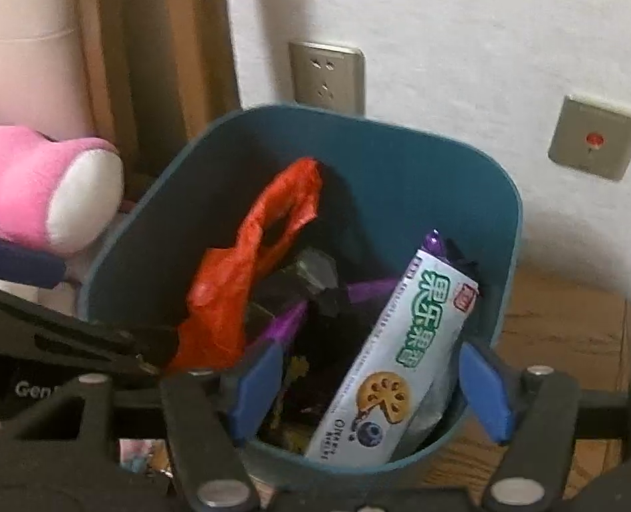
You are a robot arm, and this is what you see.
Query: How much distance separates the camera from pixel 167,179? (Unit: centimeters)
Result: The depth is 31.1cm.
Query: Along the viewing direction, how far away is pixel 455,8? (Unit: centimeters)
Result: Around 41.1cm.
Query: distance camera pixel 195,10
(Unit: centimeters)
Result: Estimated at 40.1cm.
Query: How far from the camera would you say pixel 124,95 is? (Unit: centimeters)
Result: It's roughly 55.0cm from the lens.
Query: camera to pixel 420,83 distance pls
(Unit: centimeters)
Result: The depth is 49.2cm.
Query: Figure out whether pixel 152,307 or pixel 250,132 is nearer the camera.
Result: Pixel 152,307, it seems.
